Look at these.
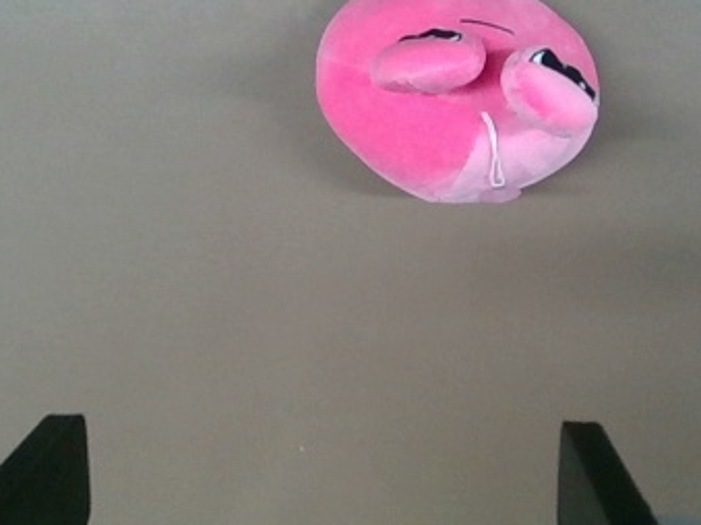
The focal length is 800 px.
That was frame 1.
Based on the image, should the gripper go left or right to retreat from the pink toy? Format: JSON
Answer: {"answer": "left"}
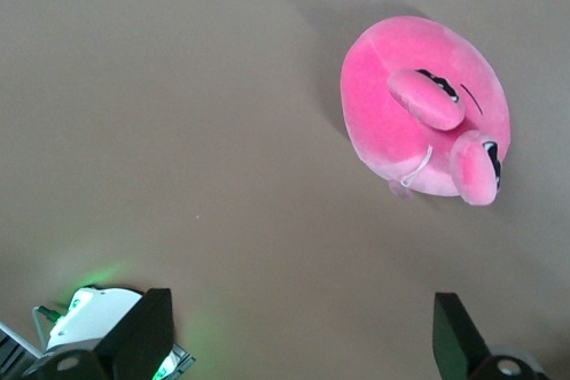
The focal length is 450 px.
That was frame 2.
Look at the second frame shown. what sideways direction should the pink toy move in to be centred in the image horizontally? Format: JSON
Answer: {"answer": "left"}
